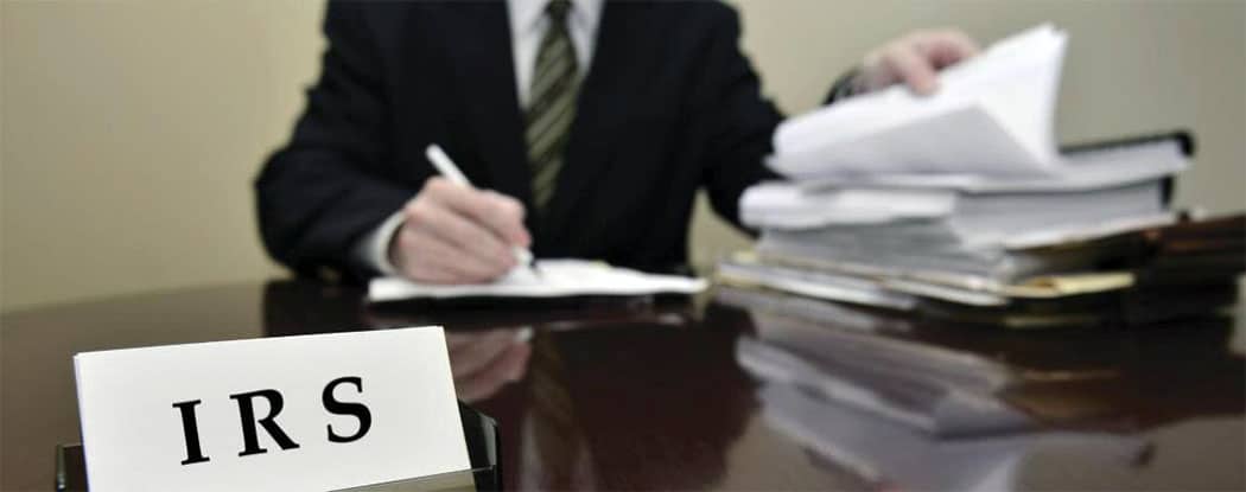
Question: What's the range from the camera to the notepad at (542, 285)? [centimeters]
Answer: Roughly 74.5 centimeters.

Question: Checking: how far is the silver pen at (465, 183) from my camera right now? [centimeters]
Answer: The silver pen at (465, 183) sits about 75.1 centimeters away.

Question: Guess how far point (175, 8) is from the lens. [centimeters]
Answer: That's 31.2 centimeters.

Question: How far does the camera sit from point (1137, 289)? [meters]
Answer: Around 0.633 meters.

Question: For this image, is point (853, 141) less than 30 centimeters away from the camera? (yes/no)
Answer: No.

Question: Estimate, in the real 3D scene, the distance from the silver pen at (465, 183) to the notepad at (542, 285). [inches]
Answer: roughly 3.8 inches

